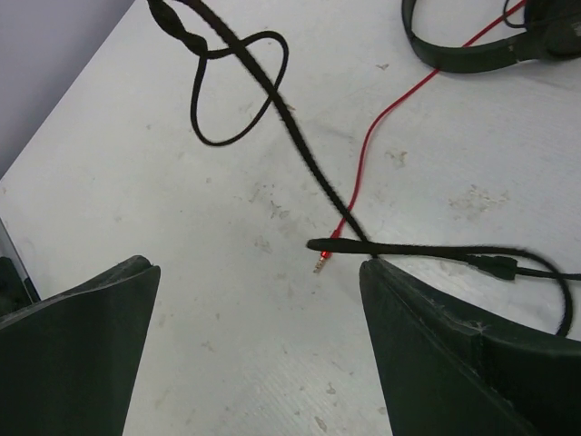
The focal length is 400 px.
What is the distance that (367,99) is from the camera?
1.168 ft

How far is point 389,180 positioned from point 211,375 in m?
0.218

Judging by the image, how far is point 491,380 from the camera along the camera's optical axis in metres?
0.070

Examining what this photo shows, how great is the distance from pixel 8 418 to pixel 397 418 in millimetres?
97

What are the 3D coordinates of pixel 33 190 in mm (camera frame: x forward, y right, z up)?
(540, -370, 40)

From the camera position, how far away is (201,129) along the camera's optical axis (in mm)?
433

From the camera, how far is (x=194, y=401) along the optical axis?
324mm

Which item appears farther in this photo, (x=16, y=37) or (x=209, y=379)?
(x=16, y=37)

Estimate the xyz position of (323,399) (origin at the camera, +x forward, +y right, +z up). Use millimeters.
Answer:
(284, 23, -130)

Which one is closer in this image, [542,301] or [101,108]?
[542,301]

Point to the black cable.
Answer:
(275, 97)

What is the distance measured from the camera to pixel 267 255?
344 millimetres

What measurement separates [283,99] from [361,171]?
12.2cm

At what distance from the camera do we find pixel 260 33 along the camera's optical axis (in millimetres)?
444

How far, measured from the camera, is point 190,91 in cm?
46.4

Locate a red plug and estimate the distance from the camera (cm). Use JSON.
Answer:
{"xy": [322, 261], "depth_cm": 32.0}

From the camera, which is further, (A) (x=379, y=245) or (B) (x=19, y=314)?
(A) (x=379, y=245)

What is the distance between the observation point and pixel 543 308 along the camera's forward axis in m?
0.251

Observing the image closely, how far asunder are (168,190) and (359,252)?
0.741 ft
